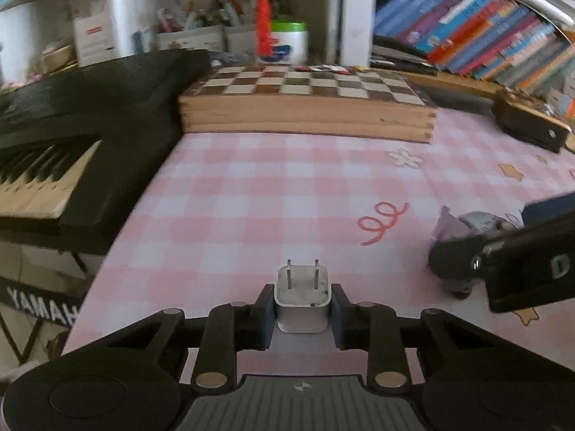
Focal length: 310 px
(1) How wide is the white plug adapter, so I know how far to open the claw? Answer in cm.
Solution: 2.4 cm
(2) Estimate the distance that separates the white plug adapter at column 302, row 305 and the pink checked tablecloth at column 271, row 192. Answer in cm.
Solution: 14.1 cm
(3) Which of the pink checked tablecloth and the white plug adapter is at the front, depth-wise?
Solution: The white plug adapter
